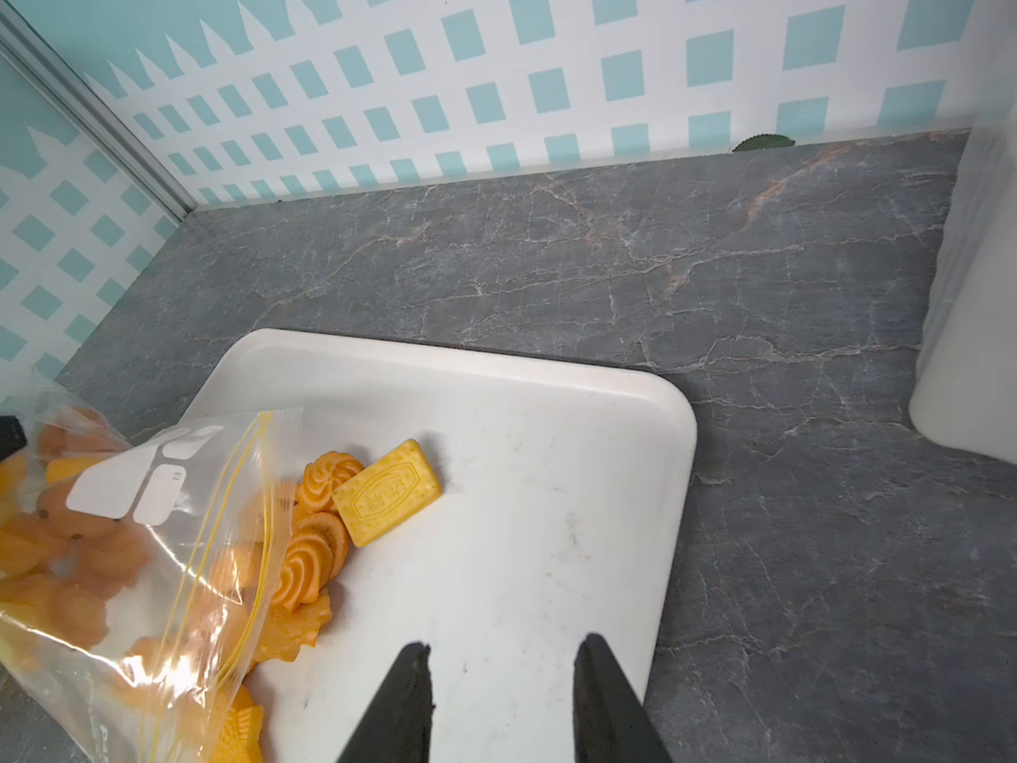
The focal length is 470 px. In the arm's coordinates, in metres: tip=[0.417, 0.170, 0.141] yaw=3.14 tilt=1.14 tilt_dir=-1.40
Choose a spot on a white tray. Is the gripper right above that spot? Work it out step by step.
White tray: at (533, 513)
Where the gripper would land: (607, 737)
Offset right in the image ≈ -0.025 m
Offset up in the image ≈ 0.093 m
Image right, in the arm's axes = (cos(yaw), sin(yaw)) = (cos(3.14), sin(3.14)) = (-1.000, 0.002)
Image up, in the arm's axes = (-sin(yaw), cos(yaw)) = (-0.002, -1.000)
Move = offset right · image right + offset up · image up = -0.025 · (-1.000, 0.002) + 0.093 · (-0.002, -1.000) = (0.025, -0.093) m
Goal = tip + move = (0.417, 0.170) + (0.025, -0.093) = (0.442, 0.077) m
Length of the move = √(0.025² + (-0.093)²) = 0.096 m
Lined up (within 0.02 m)? 0.096 ≥ 0.02, so no
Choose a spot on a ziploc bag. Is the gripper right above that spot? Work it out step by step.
Ziploc bag: at (152, 558)
Where the gripper would land: (607, 737)
Offset right in the image ≈ -0.201 m
Offset up in the image ≈ 0.068 m
Image right, in the arm's axes = (cos(yaw), sin(yaw)) = (cos(3.14), sin(3.14)) = (-1.000, 0.002)
Image up, in the arm's axes = (-sin(yaw), cos(yaw)) = (-0.002, -1.000)
Move = offset right · image right + offset up · image up = -0.201 · (-1.000, 0.002) + 0.068 · (-0.002, -1.000) = (0.201, -0.068) m
Goal = tip + move = (0.417, 0.170) + (0.201, -0.068) = (0.618, 0.102) m
Length of the move = √(0.201² + (-0.068)²) = 0.212 m
Lined up (within 0.02 m)? 0.212 ≥ 0.02, so no
